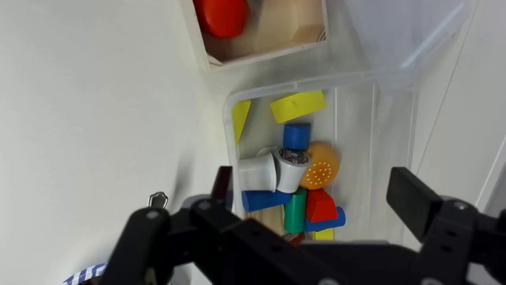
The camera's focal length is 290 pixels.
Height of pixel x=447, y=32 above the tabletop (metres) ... 0.022
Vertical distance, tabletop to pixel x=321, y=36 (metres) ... 0.061
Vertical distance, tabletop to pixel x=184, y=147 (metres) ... 0.000
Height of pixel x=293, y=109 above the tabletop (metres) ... 0.019
